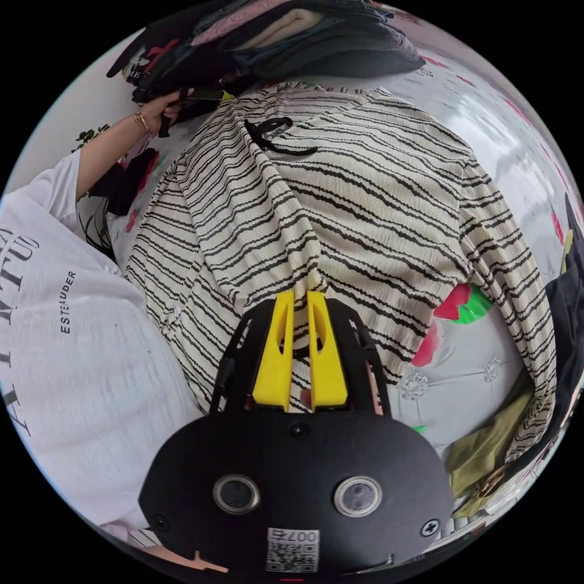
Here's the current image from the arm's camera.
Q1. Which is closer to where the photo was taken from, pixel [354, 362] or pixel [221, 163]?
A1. pixel [354, 362]

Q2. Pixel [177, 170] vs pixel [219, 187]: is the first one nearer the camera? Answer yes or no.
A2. no

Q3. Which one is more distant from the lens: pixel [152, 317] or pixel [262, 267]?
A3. pixel [152, 317]

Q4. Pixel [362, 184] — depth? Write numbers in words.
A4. fourteen centimetres

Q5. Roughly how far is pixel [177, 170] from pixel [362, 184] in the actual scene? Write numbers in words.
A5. thirty-seven centimetres

